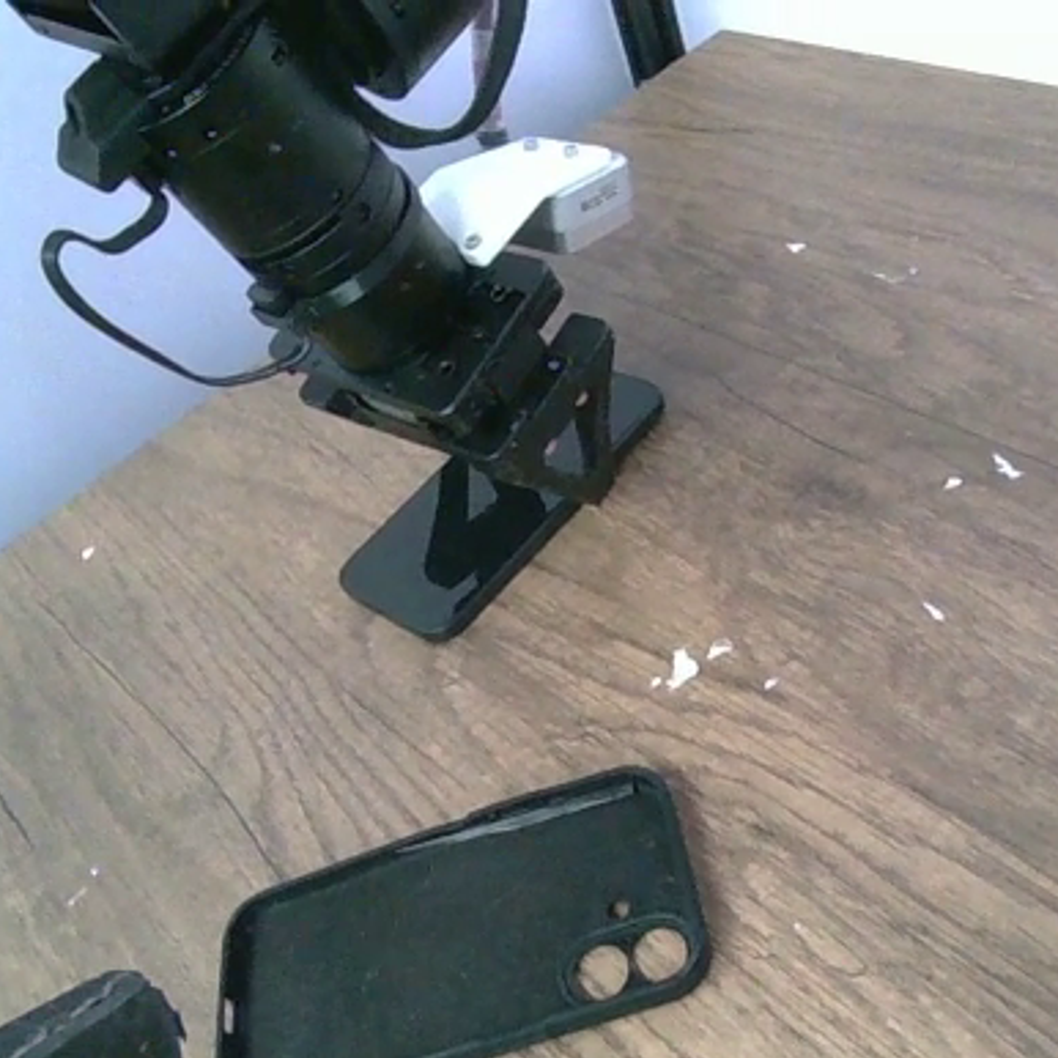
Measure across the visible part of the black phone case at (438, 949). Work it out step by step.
Real size ≈ 15.3 cm
Endpoints: (217, 1021), (689, 868)
Size in the image = √((689 - 217)² + (1021 - 868)²) = 496 px
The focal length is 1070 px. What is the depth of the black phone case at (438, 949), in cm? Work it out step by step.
Distance = focal length · real size / size in the image = 1070 · 15.3 / 496 = 33.0 cm
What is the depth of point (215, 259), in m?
0.599
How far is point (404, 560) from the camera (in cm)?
43.4
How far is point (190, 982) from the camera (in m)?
0.347
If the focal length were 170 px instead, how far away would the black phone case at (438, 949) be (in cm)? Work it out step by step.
Distance = focal length · real size / size in the image = 170 · 15.3 / 496 = 5.2 cm
